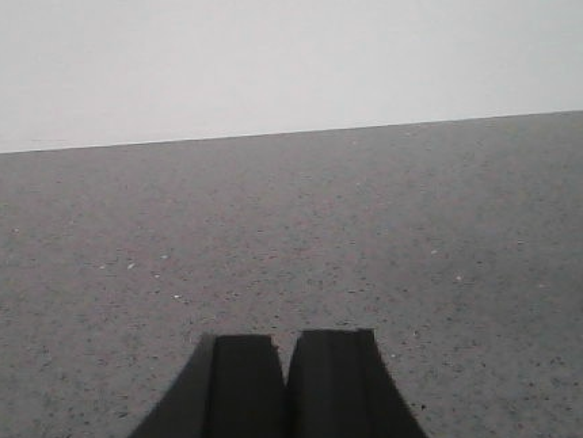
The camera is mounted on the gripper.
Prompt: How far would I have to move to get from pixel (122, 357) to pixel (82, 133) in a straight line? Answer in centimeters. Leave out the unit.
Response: 38.4

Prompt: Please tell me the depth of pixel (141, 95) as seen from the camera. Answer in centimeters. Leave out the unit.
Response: 64.8

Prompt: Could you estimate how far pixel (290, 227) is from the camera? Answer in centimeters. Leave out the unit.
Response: 45.8

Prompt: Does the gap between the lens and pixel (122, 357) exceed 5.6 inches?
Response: yes

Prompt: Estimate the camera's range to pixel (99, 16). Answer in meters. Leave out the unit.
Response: 0.616

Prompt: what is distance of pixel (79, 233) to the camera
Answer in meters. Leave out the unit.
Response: 0.468

